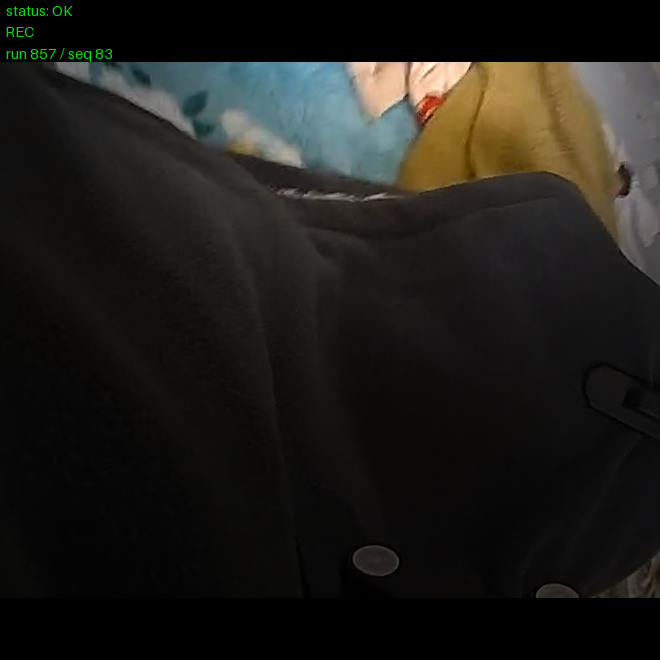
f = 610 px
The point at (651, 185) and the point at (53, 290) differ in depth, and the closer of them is the point at (53, 290).
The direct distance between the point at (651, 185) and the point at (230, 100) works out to 82 cm.
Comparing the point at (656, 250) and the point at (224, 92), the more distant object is the point at (656, 250).
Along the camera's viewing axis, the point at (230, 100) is 35 cm out.
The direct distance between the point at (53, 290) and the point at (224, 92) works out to 30 cm.
